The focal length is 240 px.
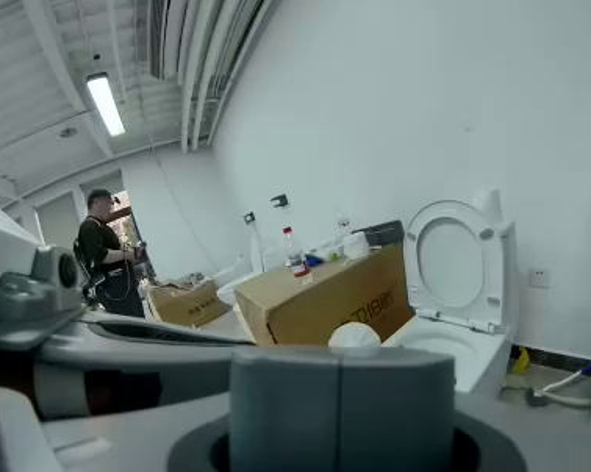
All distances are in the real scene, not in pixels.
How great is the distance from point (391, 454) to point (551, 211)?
0.940m

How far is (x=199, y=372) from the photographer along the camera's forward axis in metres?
0.090

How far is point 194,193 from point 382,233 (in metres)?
3.591

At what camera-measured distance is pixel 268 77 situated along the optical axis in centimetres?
184.5

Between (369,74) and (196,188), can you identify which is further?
(196,188)

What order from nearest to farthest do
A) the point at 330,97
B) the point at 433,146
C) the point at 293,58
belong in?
the point at 433,146, the point at 330,97, the point at 293,58

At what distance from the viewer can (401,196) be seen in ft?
3.533

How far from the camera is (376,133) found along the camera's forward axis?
1.100 metres

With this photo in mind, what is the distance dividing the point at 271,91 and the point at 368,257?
166.6 cm

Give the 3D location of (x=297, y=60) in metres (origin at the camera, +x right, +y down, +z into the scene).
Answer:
(-0.032, -1.190, 1.450)

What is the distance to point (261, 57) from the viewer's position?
1832mm

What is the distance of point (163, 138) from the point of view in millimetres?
3613

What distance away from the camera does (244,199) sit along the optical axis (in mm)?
3229

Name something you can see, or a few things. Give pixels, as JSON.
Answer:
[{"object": "white brush", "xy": [354, 338]}]

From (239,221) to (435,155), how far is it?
3.243m

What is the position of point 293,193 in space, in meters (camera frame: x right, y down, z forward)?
(-0.024, -0.368, 2.038)

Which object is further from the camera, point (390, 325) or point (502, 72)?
point (390, 325)

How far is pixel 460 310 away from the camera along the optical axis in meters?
0.603
